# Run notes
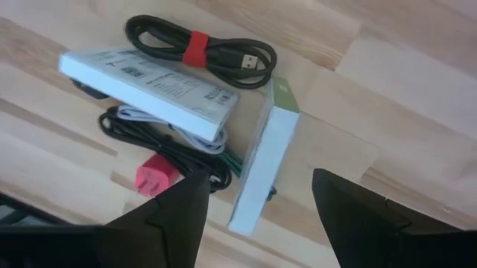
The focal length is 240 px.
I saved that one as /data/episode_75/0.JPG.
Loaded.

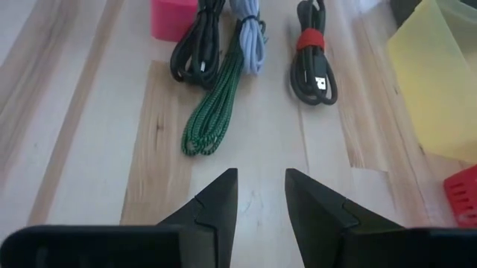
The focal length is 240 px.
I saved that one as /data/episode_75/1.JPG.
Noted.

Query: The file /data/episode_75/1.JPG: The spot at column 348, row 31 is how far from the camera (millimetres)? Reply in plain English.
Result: Approximately 310 millimeters.
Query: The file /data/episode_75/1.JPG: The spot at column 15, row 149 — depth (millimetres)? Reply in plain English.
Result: Around 138 millimeters.
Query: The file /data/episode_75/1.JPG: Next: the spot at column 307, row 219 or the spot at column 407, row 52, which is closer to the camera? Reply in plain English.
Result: That would be the spot at column 307, row 219.
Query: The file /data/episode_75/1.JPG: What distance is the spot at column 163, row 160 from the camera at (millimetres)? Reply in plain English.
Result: Roughly 164 millimeters from the viewpoint.
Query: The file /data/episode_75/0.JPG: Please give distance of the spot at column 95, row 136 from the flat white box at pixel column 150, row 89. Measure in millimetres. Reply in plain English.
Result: approx 161 millimeters
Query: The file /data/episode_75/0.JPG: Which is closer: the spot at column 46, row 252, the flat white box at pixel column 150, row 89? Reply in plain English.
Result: The spot at column 46, row 252, I think.
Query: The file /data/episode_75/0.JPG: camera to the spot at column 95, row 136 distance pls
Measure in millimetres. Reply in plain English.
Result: 279 millimeters or so.
